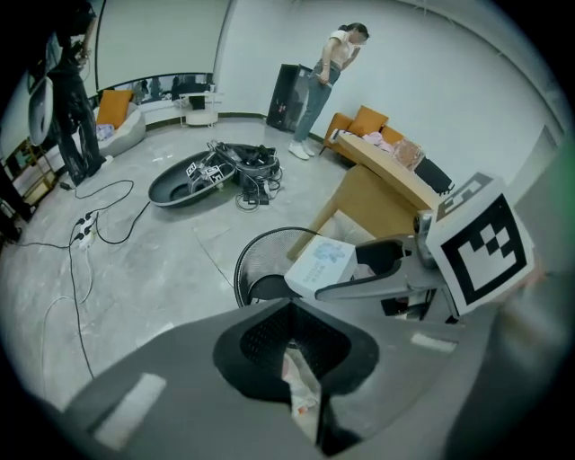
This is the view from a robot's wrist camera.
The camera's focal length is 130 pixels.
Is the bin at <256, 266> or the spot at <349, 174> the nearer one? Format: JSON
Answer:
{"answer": "spot at <349, 174>"}
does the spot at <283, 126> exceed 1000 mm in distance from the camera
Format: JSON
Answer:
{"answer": true}
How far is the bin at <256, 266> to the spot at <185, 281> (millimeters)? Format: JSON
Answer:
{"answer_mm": 265}
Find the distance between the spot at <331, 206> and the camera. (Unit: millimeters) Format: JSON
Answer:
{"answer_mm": 368}
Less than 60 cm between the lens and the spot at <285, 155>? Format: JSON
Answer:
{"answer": false}
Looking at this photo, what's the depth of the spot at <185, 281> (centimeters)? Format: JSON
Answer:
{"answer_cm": 38.9}
